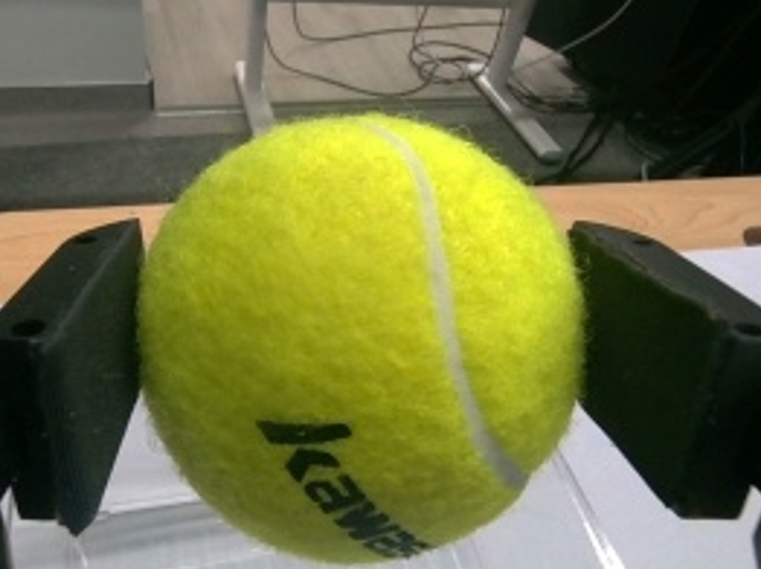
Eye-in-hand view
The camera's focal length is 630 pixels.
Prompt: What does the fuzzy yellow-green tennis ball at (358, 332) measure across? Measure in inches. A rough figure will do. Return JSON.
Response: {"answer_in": 3}

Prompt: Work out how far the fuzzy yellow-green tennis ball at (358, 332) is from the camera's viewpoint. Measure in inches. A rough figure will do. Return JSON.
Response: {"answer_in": 3}

